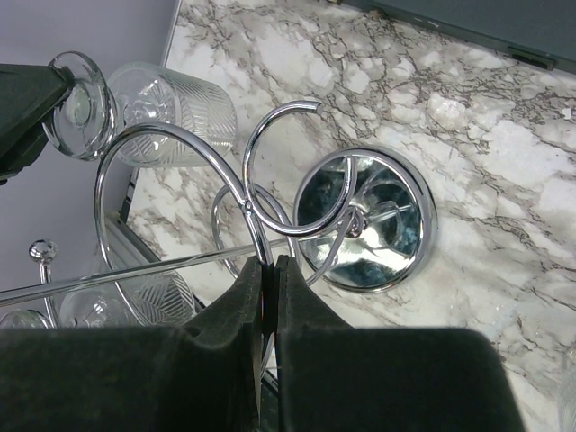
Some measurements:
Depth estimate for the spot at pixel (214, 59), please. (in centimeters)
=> 44.8
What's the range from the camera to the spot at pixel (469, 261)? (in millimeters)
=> 307
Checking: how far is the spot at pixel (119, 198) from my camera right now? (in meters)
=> 0.631
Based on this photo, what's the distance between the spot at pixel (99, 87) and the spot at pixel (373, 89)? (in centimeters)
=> 24.0
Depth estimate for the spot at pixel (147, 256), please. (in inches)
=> 23.1
